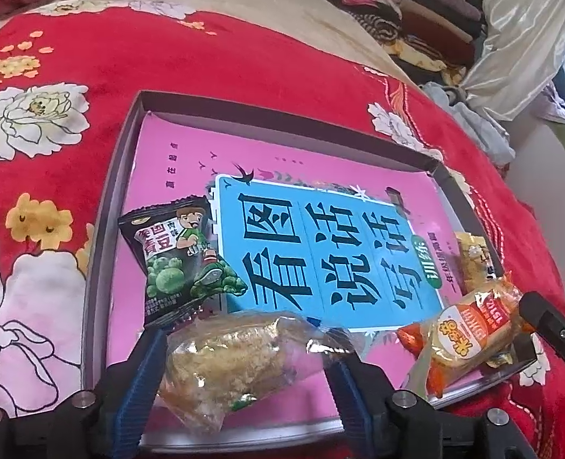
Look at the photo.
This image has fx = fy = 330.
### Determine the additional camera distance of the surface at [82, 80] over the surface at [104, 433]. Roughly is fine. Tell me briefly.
It's 178 mm deeper.

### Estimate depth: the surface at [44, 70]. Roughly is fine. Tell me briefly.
227 mm from the camera.

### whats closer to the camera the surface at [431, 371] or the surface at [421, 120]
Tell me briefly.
It's the surface at [431, 371].

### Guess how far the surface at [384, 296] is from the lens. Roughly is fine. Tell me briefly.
The camera is 212 mm from the surface at [384, 296].

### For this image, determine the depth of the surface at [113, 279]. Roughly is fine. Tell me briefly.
The camera is 149 mm from the surface at [113, 279].

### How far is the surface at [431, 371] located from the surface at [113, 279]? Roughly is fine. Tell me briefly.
Around 179 mm.

